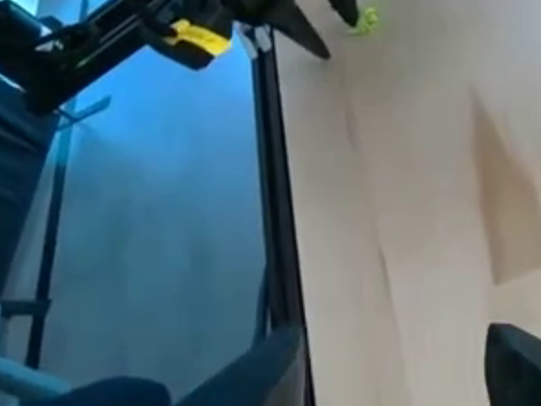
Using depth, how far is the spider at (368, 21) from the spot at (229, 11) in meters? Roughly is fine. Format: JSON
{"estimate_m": 0.1}
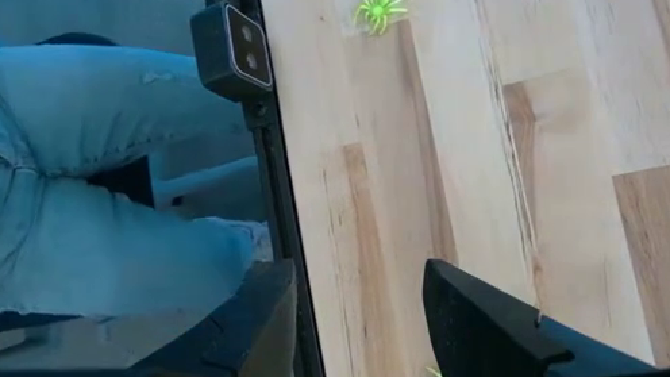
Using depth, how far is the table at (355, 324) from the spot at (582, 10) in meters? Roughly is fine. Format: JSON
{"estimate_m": 0.2}
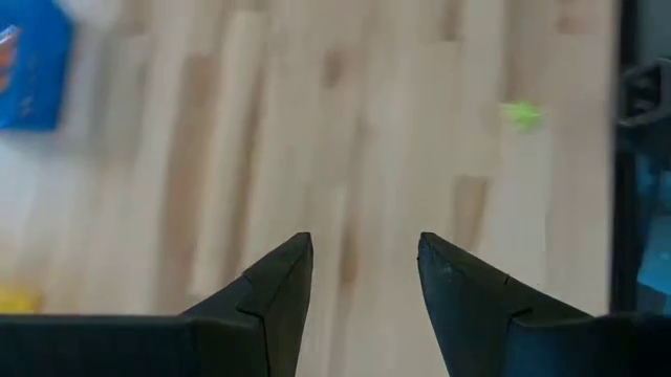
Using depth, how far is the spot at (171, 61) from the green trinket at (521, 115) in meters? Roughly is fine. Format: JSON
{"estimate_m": 0.3}
